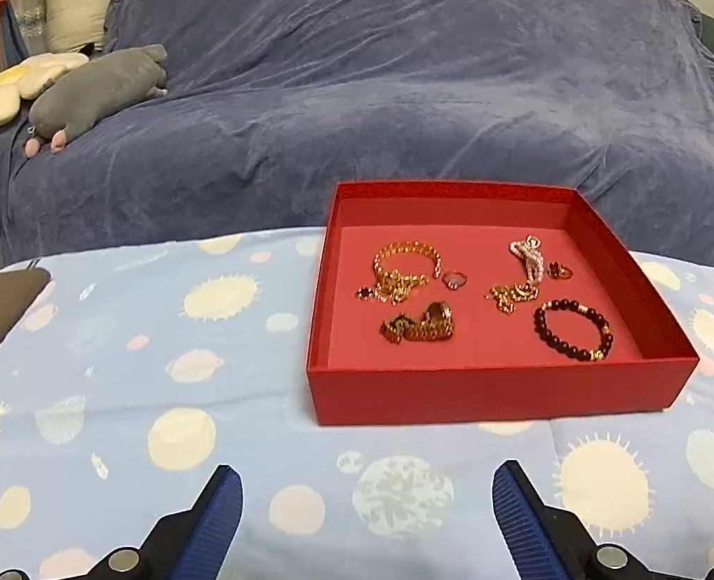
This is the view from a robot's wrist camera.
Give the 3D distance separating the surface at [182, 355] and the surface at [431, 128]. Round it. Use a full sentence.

The estimated distance from the surface at [431, 128] to the surface at [182, 355] is 64 centimetres.

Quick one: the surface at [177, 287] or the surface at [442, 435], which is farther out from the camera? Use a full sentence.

Between the surface at [442, 435] and the surface at [177, 287], the one lying at greater depth is the surface at [177, 287].

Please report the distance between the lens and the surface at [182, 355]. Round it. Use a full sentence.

The camera is separated from the surface at [182, 355] by 29 centimetres.

